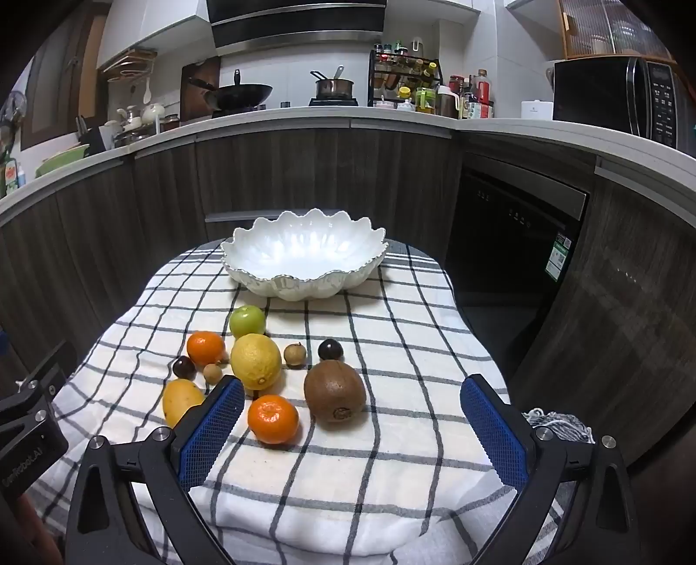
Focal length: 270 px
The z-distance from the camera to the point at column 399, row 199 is 92.6cm.
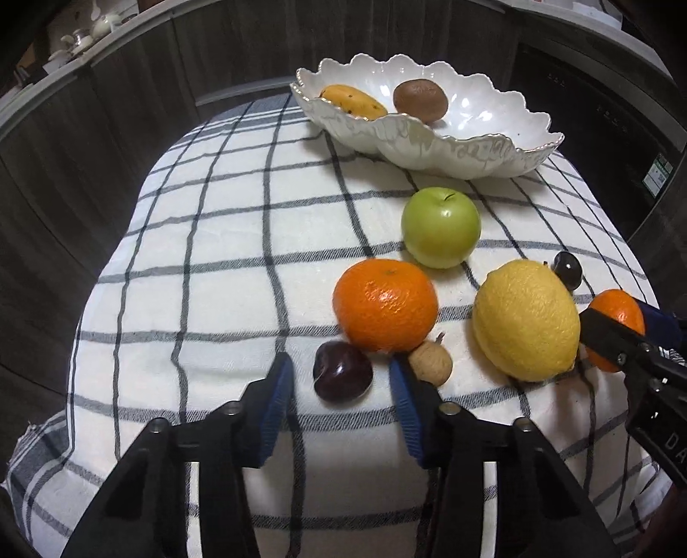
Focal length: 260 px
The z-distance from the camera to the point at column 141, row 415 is 10.9cm.
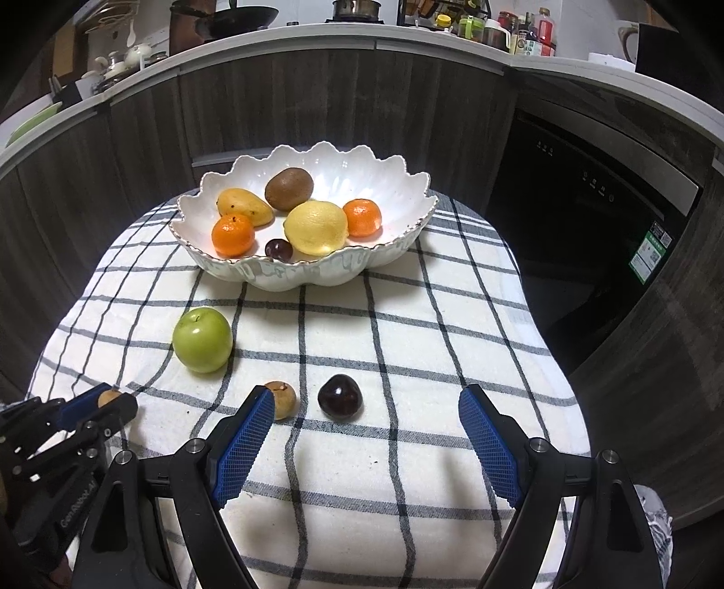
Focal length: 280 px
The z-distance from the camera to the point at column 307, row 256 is 26.4cm.
